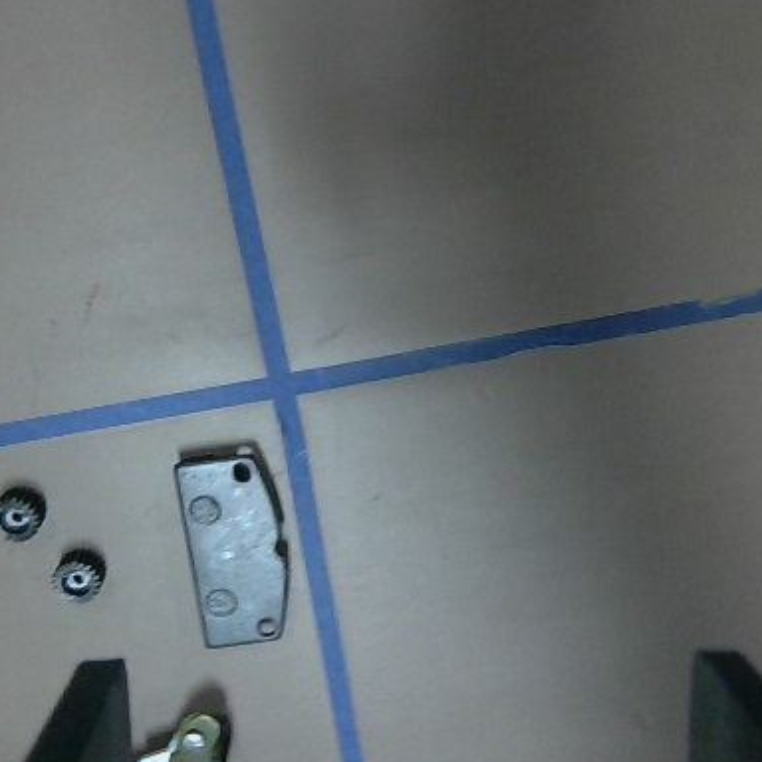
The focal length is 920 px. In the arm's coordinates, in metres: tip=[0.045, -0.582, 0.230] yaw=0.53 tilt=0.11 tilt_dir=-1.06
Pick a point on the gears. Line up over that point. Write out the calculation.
Gears: pixel (16, 510)
Where the gripper would land: (366, 359)
Offset right in the image ≈ -0.152 m
Offset up in the image ≈ -0.062 m
Image right, in the arm's axes = (cos(yaw), sin(yaw)) = (cos(0.53), sin(0.53)) = (0.863, 0.506)
Image up, in the arm's axes = (-sin(yaw), cos(yaw)) = (-0.506, 0.863)
Move = offset right * image right + offset up * image up = -0.152 * (0.863, 0.506) + (-0.062) * (-0.506, 0.863) = (-0.100, -0.130) m
New position = tip + move = (0.045, -0.582) + (-0.100, -0.130) = (-0.055, -0.712) m
Distance to move = sqrt((-0.100)^2 + (-0.130)^2) = 0.164 m
Lined up already (within 0.02 m)? 0.164 >= 0.02, so no
